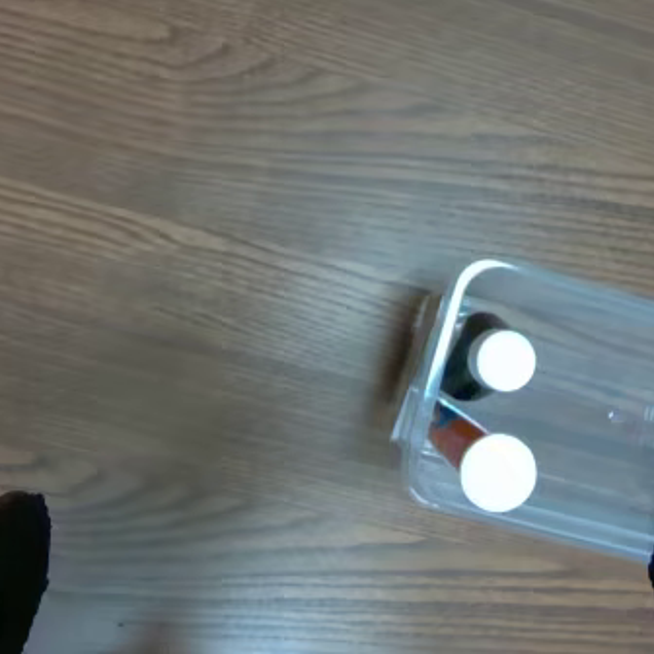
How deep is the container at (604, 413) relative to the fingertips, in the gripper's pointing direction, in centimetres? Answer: Around 28.7 centimetres forward.
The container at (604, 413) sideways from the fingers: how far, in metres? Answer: It's 0.175 metres to the right.
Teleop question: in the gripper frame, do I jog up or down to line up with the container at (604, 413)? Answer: Shift down.
